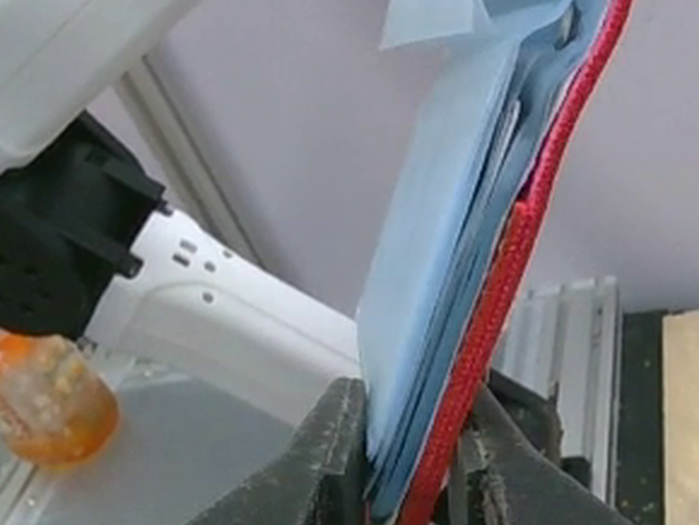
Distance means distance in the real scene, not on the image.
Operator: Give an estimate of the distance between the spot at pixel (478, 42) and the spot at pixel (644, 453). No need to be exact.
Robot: 22 inches
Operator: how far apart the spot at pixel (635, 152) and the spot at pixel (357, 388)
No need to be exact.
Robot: 24 inches
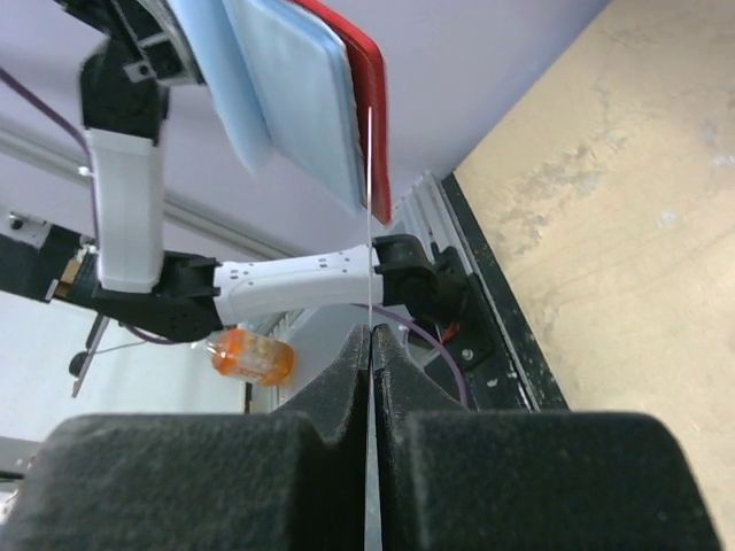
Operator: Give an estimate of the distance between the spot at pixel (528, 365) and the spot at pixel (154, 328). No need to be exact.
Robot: 17 inches
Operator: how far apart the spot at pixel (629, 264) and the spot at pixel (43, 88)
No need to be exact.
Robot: 31 inches
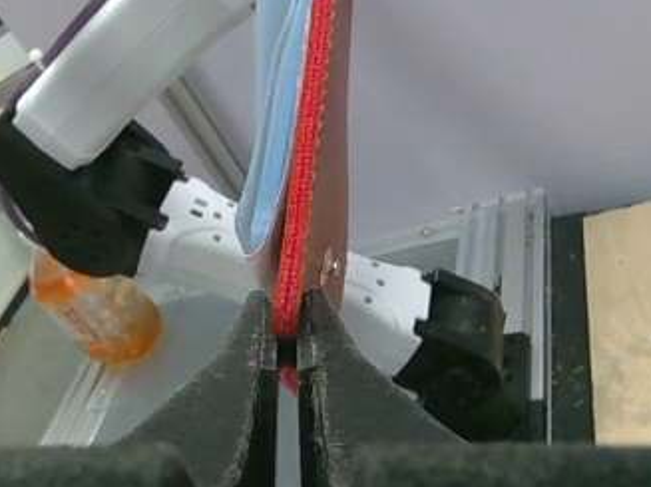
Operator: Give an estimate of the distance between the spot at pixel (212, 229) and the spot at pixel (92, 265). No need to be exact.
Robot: 3 inches
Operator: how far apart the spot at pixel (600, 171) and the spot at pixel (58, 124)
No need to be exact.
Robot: 21 inches
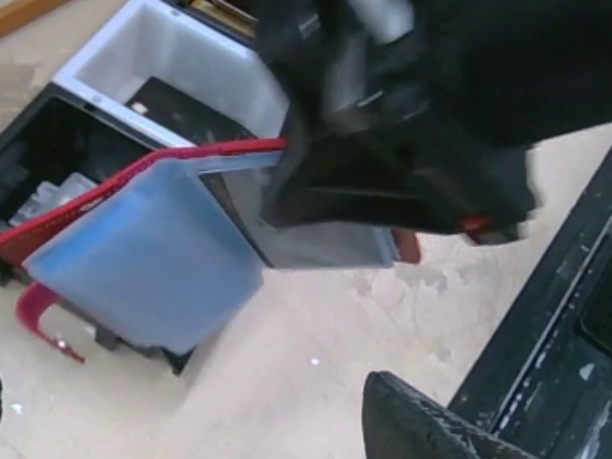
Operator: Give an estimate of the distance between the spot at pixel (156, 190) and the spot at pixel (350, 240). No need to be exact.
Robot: 3 inches
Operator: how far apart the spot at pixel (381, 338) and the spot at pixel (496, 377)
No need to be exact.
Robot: 4 inches
